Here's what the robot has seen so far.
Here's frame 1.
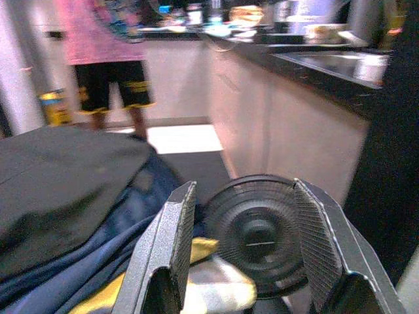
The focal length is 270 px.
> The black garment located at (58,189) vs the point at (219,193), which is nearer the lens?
The black garment located at (58,189).
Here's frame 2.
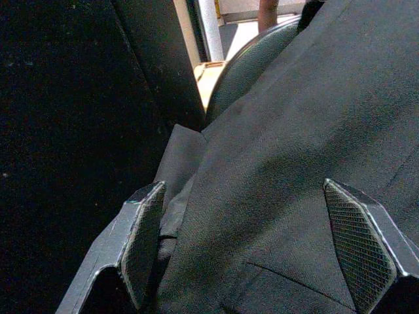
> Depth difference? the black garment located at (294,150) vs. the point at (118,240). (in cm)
Approximately 3.9 cm.
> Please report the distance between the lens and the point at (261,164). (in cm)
Approximately 11.0 cm.
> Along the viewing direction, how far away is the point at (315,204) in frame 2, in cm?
Approximately 11.2 cm.
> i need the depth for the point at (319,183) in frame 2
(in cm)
Approximately 11.5 cm.
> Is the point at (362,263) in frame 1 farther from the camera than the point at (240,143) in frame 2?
No.
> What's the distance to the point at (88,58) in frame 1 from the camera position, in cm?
Approximately 108.8 cm.
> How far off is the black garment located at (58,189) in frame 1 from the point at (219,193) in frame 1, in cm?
Approximately 40.9 cm.
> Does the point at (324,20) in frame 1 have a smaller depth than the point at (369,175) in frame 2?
No.
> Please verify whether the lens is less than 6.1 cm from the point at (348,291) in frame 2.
No.
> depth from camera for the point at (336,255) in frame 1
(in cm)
Approximately 7.1 cm.
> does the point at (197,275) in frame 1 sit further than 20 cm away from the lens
Yes.
